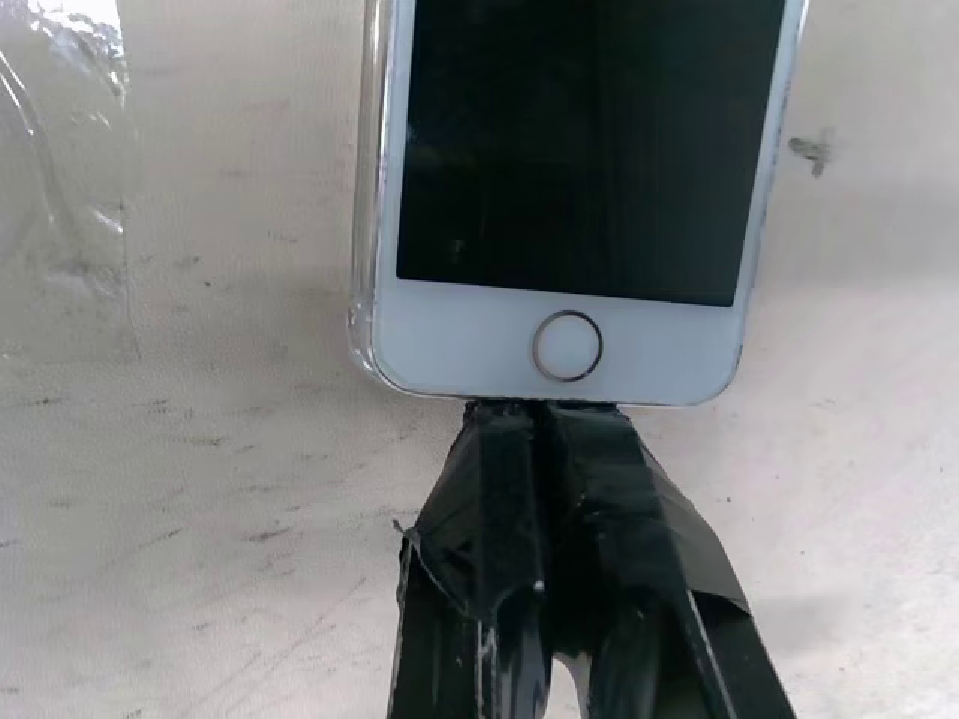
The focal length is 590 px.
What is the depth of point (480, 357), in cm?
8.0
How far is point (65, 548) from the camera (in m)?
0.095
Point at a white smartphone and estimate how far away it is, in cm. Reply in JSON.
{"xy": [564, 173], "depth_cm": 7.6}
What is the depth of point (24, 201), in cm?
7.7
